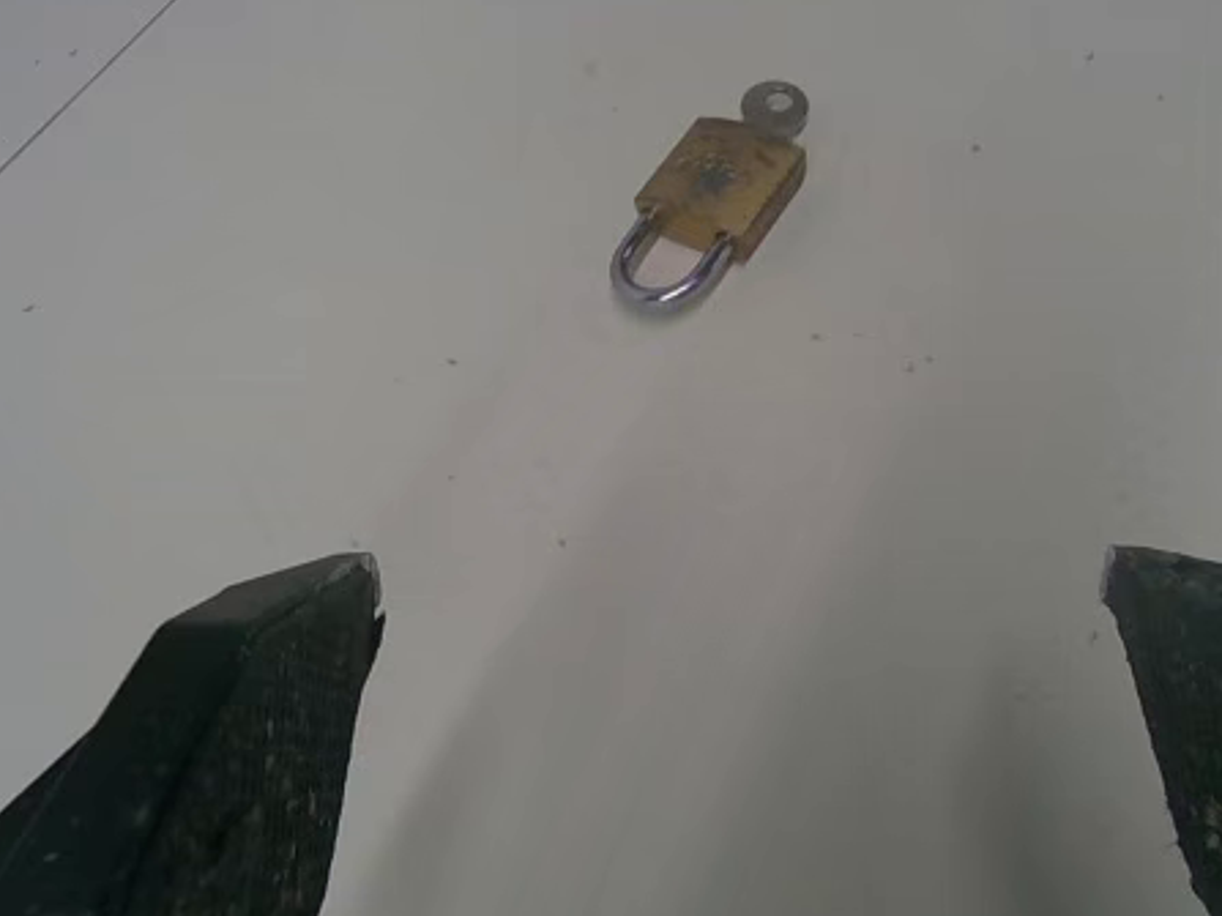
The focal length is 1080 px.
How wide must the gripper open to fit around the brass padlock? Report lengths in centimeters. Number only. -> 2.3
